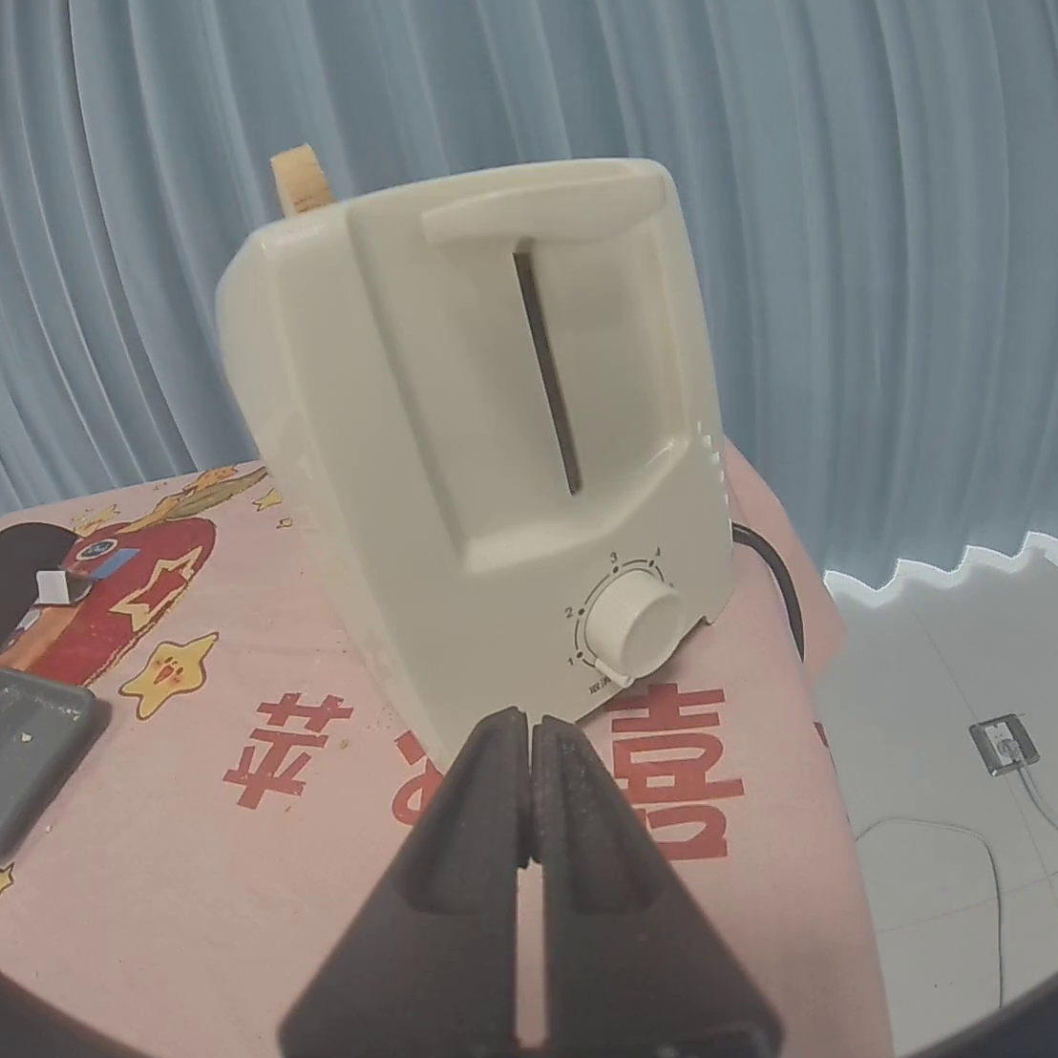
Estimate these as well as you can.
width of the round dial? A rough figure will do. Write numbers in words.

three centimetres

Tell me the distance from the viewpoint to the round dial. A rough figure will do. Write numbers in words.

twelve centimetres

